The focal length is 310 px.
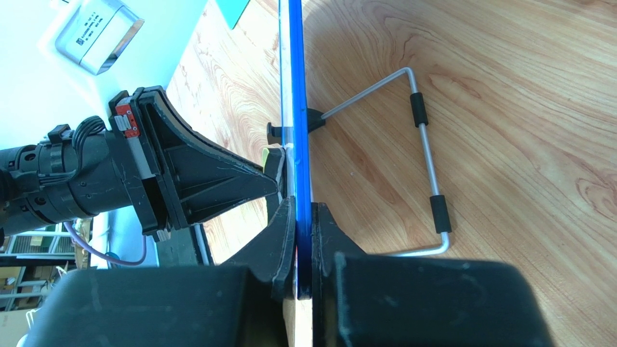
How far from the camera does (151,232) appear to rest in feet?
0.70

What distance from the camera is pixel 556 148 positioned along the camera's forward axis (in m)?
0.18

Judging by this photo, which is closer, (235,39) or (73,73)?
(73,73)

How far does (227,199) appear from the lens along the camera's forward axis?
25.1 centimetres

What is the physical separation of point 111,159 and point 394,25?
25.8cm

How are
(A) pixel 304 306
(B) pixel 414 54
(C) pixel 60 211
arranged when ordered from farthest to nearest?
(A) pixel 304 306 → (B) pixel 414 54 → (C) pixel 60 211

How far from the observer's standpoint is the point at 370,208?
0.883 ft

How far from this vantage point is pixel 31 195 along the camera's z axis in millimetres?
192

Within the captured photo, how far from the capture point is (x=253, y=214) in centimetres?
39.3

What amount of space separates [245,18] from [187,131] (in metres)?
0.36

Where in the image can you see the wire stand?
(419,110)

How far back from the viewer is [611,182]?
0.536ft

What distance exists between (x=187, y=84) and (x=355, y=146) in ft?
1.57

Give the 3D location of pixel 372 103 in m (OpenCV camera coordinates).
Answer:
(0.063, -0.064, 0.287)

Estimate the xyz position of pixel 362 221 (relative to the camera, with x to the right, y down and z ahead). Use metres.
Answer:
(0.051, 0.043, 0.273)

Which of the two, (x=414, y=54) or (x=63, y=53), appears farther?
(x=414, y=54)

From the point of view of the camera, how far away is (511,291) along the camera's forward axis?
0.03 m
